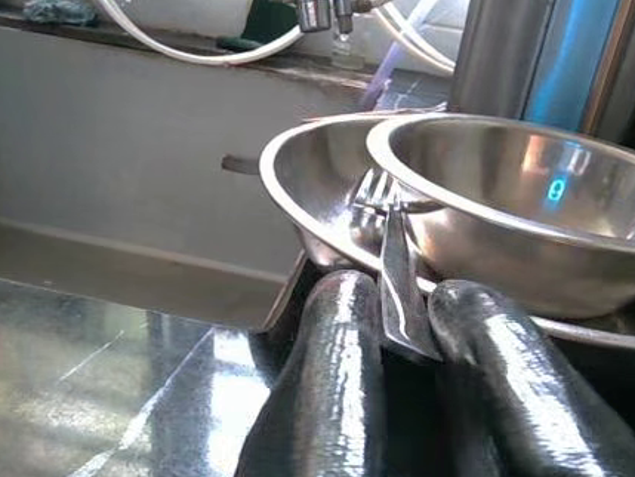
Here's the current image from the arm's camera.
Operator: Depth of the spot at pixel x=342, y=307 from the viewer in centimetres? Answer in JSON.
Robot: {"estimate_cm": 8.5}
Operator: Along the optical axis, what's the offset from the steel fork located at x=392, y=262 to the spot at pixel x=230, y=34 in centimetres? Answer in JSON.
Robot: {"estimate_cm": 47.0}
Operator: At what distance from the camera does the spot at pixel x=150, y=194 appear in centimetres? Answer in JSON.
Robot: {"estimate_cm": 62.7}
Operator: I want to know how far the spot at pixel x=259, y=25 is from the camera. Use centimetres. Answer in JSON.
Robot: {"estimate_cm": 58.3}
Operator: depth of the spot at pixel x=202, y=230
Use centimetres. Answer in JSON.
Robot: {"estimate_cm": 62.9}
